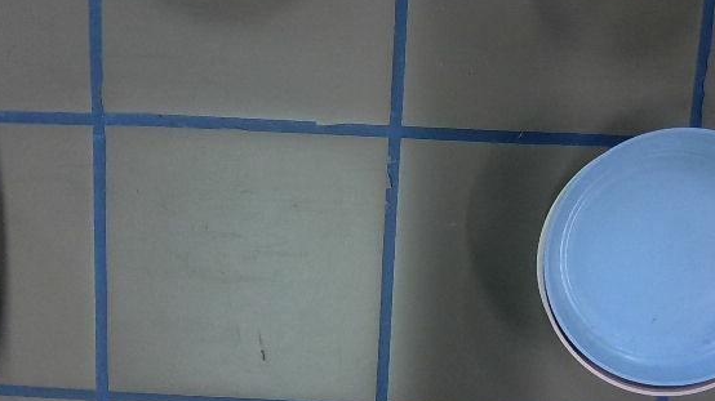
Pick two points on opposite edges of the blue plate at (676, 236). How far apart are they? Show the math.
Real size ≈ 20.3 cm
Opposite edges: (675, 129), (675, 384)
Size in the image = 384 - 129 = 255 px
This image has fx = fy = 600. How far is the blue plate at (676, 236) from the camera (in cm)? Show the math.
Depth = focal length * real size / size in the image = 600 * 20.3 / 255 = 47.8 cm
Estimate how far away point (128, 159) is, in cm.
49.3
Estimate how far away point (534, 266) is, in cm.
50.4
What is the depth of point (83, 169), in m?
0.495
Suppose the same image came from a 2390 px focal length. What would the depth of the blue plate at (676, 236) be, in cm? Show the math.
Depth = focal length * real size / size in the image = 2390 * 20.3 / 255 = 190.3 cm
